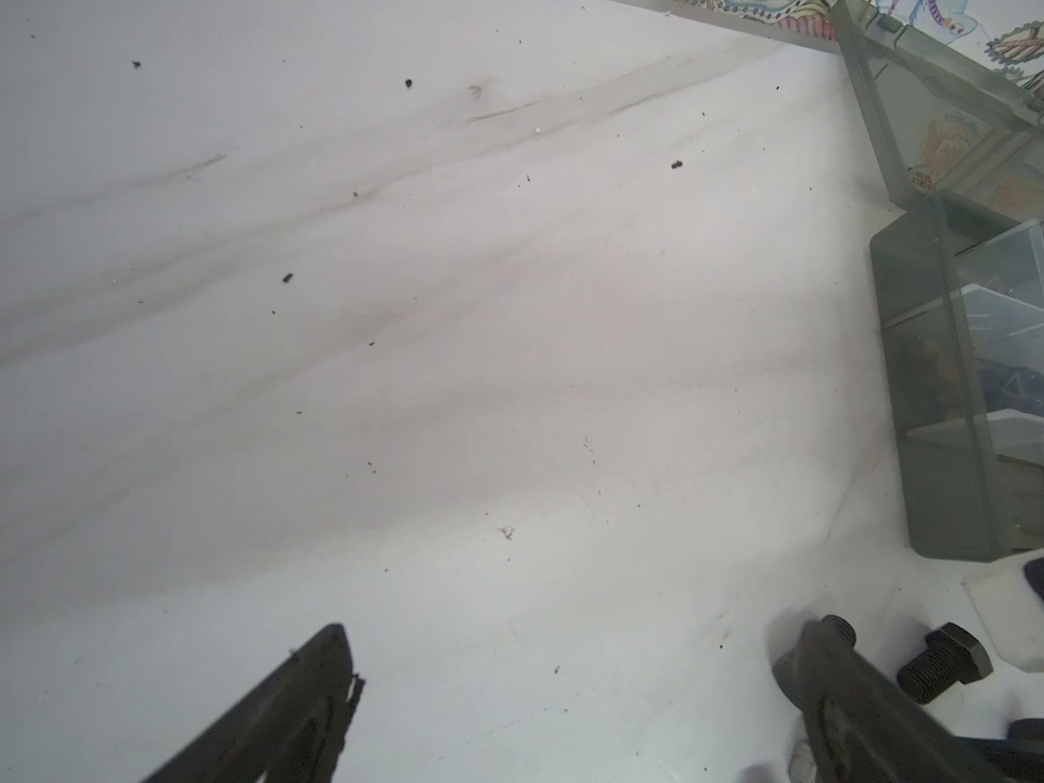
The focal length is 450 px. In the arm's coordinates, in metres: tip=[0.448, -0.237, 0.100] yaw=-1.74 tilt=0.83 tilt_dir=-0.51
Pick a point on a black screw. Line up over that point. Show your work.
Black screw: pixel (944, 661)
Going straight down, the gripper lands at: (497, 602)
Gap right in the image ≈ 0.215 m
Gap up in the image ≈ -0.031 m
Image right, in the arm's axes = (cos(yaw), sin(yaw)) = (cos(-1.74), sin(-1.74)) = (-0.168, -0.986)
Image up, in the arm's axes = (-sin(yaw), cos(yaw)) = (0.986, -0.168)
Move = gap right * image right + gap up * image up = 0.215 * (-0.168, -0.986) + (-0.031) * (0.986, -0.168) = (-0.067, -0.207) m
New position = tip + move = (0.448, -0.237) + (-0.067, -0.207) = (0.381, -0.444) m
Length of the move = sqrt((-0.067)^2 + (-0.207)^2) = 0.218 m
Already lined up (within 0.02 m)? 0.218 >= 0.02, so no
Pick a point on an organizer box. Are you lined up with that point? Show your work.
Organizer box: pixel (950, 419)
Going straight down, the gripper lands at: (497, 602)
Gap right in the image ≈ 0.224 m
Gap up in the image ≈ 0.077 m
Image right, in the arm's axes = (cos(yaw), sin(yaw)) = (cos(-1.74), sin(-1.74)) = (-0.168, -0.986)
Image up, in the arm's axes = (-sin(yaw), cos(yaw)) = (0.986, -0.168)
Move = gap right * image right + gap up * image up = 0.224 * (-0.168, -0.986) + 0.077 * (0.986, -0.168) = (0.038, -0.234) m
New position = tip + move = (0.448, -0.237) + (0.038, -0.234) = (0.486, -0.471) m
Length of the move = sqrt(0.038^2 + (-0.234)^2) = 0.237 m
Lined up (within 0.02 m)? 0.237 >= 0.02, so no
